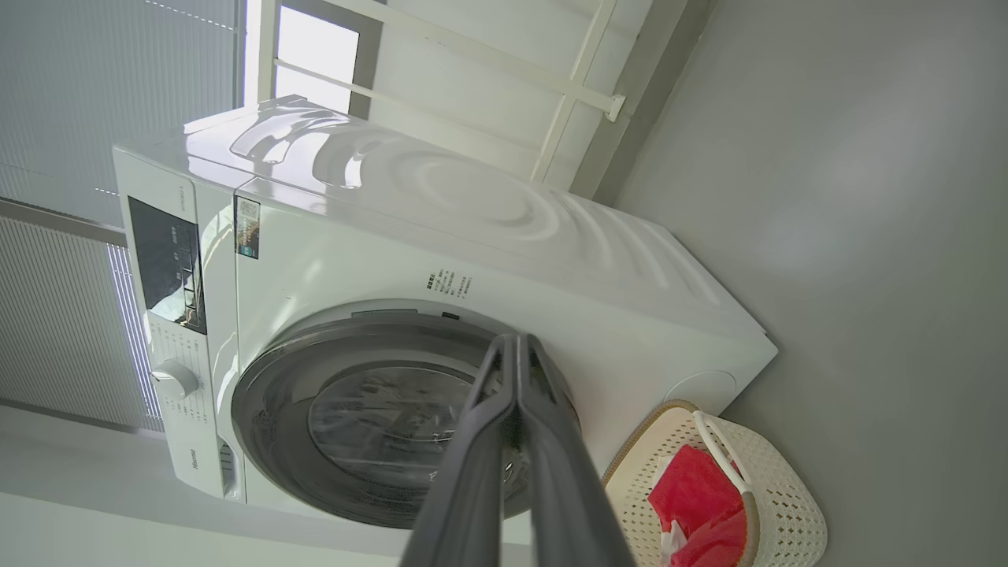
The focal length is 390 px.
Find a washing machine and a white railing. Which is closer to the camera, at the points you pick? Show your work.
Washing machine: pixel (344, 253), depth ≈ 41.7 cm
White railing: pixel (568, 85), depth ≈ 108.2 cm
Comparison: 41.7 < 108.2
Closer: washing machine
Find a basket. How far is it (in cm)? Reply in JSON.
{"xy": [785, 538], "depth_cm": 34.8}
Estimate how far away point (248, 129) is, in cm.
51.3
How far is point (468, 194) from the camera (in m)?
0.584
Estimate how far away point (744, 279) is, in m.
0.643
